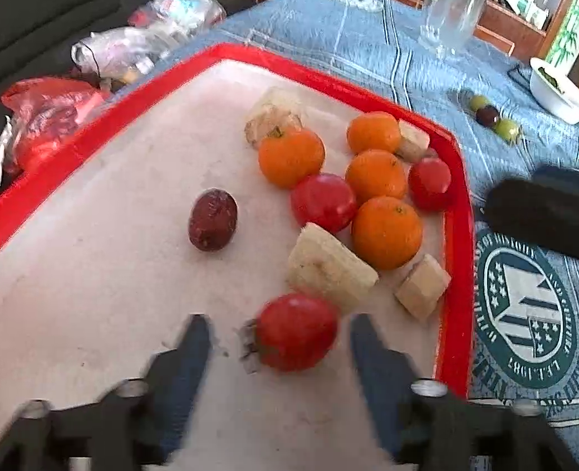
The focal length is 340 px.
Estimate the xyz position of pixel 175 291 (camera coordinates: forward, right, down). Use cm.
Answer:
(13.6, -4.7, 2.3)

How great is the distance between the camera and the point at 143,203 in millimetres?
159

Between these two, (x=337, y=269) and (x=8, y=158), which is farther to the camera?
(x=8, y=158)

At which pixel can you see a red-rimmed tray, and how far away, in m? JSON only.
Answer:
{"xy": [457, 225], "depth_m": 0.178}

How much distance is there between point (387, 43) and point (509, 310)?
15.41 inches

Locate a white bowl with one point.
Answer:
[560, 91]

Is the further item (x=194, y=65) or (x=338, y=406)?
(x=194, y=65)

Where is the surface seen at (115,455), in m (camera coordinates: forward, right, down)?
(0.051, -0.034, 0.043)

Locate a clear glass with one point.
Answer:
[449, 13]

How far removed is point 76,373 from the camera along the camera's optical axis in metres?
0.103

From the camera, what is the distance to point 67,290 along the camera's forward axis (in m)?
0.121

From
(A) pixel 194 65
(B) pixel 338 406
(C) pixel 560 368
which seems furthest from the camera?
(A) pixel 194 65

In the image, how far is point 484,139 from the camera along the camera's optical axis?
11.77 inches

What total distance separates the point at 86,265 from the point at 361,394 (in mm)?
128

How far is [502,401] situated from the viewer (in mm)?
138

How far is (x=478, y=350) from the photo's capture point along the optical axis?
0.154 meters

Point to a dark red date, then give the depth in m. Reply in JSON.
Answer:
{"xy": [211, 219], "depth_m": 0.142}

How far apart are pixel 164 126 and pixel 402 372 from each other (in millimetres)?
187

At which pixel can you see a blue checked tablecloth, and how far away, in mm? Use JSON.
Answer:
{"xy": [533, 158], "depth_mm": 305}

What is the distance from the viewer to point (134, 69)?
2.107ft

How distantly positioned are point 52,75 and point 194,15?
413 millimetres

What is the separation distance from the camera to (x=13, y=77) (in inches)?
21.29
